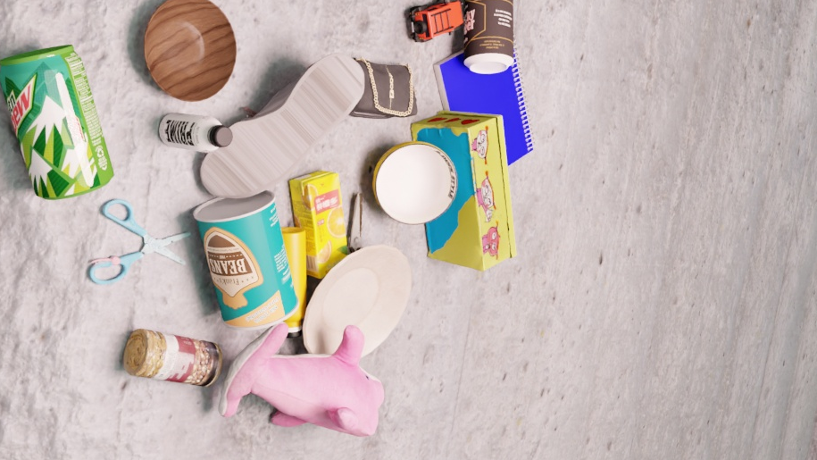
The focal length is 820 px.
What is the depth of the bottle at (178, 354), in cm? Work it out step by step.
Edge pixels: (123, 349), (221, 366)
Physical size parallel to the image plane: about 11.9 cm
Size in pixels = sqrt((221 - 123)^2 + (366 - 349)^2) = 99 px
Distance = focal length * physical size / size in pixels = 820 * 11.9 / 99 = 98.6 cm
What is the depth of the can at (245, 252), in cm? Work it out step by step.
Edge pixels: (229, 198), (260, 328)
Physical size parallel to the image plane: about 16.4 cm
Size in pixels = sqrt((260 - 229)^2 + (328 - 198)^2) = 134 px
Distance = focal length * physical size / size in pixels = 820 * 16.4 / 134 = 100.4 cm
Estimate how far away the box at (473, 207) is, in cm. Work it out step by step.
Edge pixels: (456, 111), (477, 270)
Physical size parallel to the image plane: about 23.7 cm
Size in pixels = sqrt((477 - 456)^2 + (270 - 111)^2) = 160 px
Distance = focal length * physical size / size in pixels = 820 * 23.7 / 160 = 121.5 cm
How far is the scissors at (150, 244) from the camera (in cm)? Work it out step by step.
Edge pixels: (89, 262), (184, 261)
Physical size parallel to the image plane: about 11.1 cm
Size in pixels = sqrt((184 - 89)^2 + (262 - 261)^2) = 95 px
Distance = focal length * physical size / size in pixels = 820 * 11.1 / 95 = 95.8 cm
